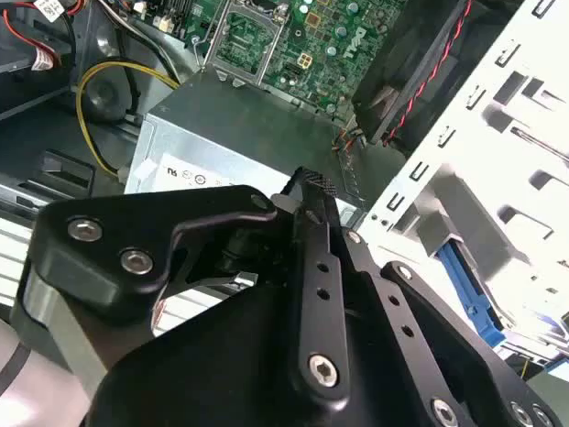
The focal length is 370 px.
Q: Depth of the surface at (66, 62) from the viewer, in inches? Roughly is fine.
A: 12 in.
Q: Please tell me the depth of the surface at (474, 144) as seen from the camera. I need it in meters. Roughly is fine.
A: It's 0.36 m away.
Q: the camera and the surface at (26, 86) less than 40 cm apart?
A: yes
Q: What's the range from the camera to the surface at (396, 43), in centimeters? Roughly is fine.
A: 24 cm, roughly.
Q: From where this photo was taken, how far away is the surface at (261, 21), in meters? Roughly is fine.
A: Maybe 0.30 m.
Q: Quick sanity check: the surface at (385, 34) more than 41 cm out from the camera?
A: no
